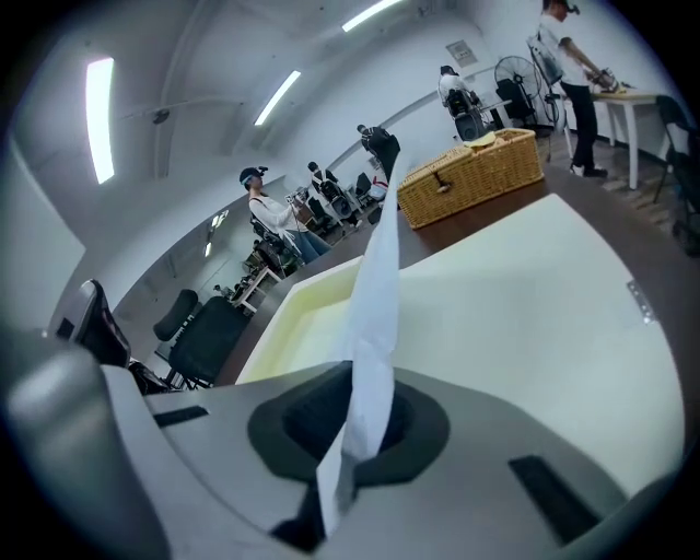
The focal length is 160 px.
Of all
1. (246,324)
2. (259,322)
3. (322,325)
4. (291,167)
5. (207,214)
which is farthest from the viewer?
(291,167)

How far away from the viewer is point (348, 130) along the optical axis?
2.981m

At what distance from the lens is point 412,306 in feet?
0.703

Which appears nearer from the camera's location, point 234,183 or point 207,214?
point 207,214

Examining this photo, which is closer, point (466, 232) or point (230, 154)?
point (466, 232)

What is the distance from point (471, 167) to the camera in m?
0.213

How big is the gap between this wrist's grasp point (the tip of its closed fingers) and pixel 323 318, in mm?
234

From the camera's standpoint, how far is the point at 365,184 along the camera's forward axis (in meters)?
3.579

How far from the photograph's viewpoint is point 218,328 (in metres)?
0.808

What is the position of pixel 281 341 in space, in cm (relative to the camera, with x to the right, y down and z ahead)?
(-14.7, 12.6, 31.1)

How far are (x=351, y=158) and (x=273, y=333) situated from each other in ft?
14.566

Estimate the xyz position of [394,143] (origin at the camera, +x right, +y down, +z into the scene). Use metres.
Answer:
(0.344, -1.158, 1.135)

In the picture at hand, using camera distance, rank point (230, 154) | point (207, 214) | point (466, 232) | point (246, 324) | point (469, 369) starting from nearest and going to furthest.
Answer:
1. point (469, 369)
2. point (466, 232)
3. point (246, 324)
4. point (207, 214)
5. point (230, 154)

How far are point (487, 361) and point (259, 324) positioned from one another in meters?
0.681

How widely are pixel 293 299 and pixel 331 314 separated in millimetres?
103

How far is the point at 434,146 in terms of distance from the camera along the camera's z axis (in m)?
2.834

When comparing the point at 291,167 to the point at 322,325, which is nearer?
the point at 322,325

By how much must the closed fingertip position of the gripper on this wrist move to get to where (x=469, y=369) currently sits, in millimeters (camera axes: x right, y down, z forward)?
(114, 29, 16)

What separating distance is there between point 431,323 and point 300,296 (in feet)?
0.930

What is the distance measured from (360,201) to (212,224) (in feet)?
15.124

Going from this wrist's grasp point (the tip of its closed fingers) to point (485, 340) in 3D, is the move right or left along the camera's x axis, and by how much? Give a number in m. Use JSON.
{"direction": "right", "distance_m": 0.133}

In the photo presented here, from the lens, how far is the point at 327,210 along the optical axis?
14.309 feet

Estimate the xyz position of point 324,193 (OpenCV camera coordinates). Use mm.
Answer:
(-589, -1769, 3065)

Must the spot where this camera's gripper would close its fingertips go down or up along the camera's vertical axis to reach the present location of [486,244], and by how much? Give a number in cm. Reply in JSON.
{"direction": "up", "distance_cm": 10.5}

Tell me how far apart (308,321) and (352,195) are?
433.7cm

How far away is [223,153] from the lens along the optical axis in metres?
2.558

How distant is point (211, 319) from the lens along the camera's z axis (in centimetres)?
79.8
